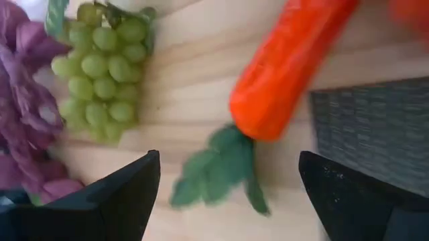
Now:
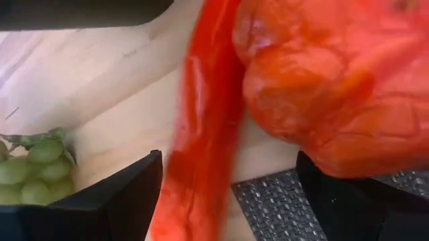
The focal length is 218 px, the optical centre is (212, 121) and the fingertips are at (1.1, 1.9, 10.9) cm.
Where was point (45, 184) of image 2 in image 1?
[127, 61]
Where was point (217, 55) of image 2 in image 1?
out of view
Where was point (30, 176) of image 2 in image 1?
[117, 49]
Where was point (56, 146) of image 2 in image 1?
[143, 28]
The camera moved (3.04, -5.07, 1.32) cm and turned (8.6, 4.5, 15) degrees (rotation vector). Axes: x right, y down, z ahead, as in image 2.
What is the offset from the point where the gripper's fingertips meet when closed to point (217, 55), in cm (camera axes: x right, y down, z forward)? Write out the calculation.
In image 1: out of view, so can't triangulate
Estimated depth ~ 9.9 cm
Right of the camera = (x - centre x) * depth / focal length = (217 - 212) * 9.9 / 218 = 0.2 cm
Down from the camera = (y - centre y) * depth / focal length = (55 - 121) * 9.9 / 218 = -3.0 cm
Offset = (right, down, depth) - fingertips = (0.2, -3.0, 9.9) - (1.1, 1.9, 10.9) = (-0.9, -4.9, -1.0) cm
Would closing now pinch that exact spot? no
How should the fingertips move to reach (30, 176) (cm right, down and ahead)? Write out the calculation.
In image 1: (117, 49)
Lens distortion: small
Corrected for the turn = (117, 49) rotated by (-8.6, -4.5, -15) degrees = (88, 110)
Disparity in y = 110 - 176 = -66 px
Pixels from centre = 110 - 121 = -11 px
Depth = (focal length * move down - pixels from centre * move ahead) / disparity = (218 * (-5.07) - (-11) * 1.32) / (-66) = (-1105.26 - (-14.52)) / (-66) = -1090.74 / (-66) = 16.5 cm
Right of the camera ~ -14.0 cm
Down from the camera ~ 4.1 cm
Offset = (right, down, depth) - fingertips = (-14.0, 4.1, 16.5) - (1.1, 1.9, 10.9) = (-15.1, 2.2, 5.6) cm
Would closing now pinch that exact spot? no
